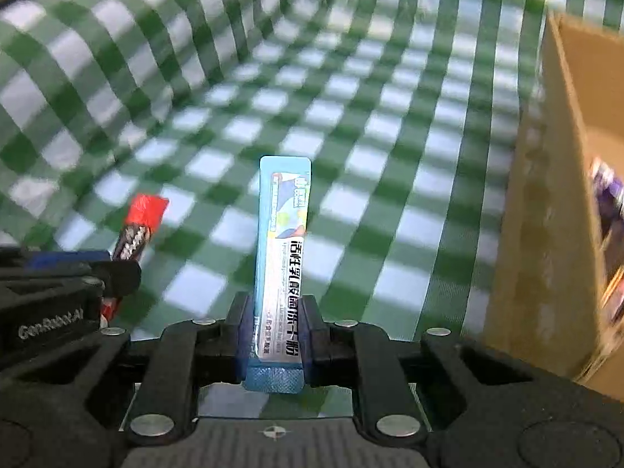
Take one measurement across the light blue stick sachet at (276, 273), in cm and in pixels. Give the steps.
True span ~ 1.7 cm
Edges: (255, 273), (302, 275)
Span in pixels = sqrt((302 - 255)**2 + (275 - 273)**2) = 47 px
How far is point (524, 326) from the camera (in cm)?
15.3
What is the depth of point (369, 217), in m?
0.311
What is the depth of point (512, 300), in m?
0.194
